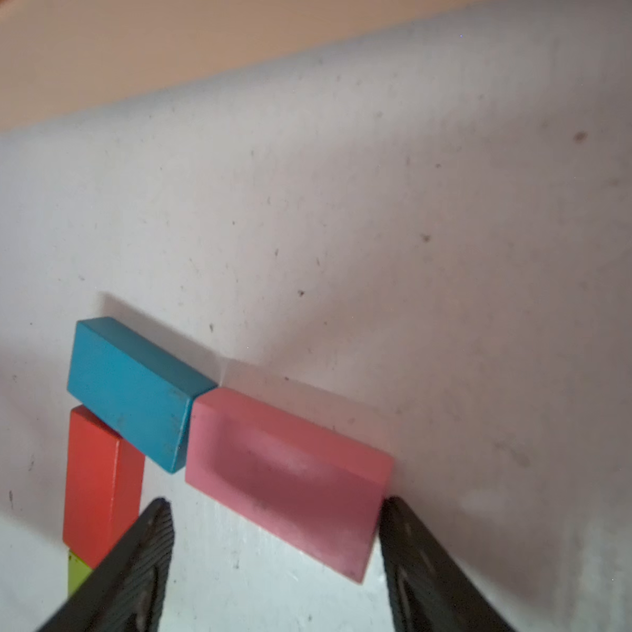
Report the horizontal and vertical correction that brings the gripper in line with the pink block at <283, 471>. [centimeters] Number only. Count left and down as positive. (0.0, -0.5)
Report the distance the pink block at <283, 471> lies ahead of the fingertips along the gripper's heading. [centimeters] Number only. 0.9
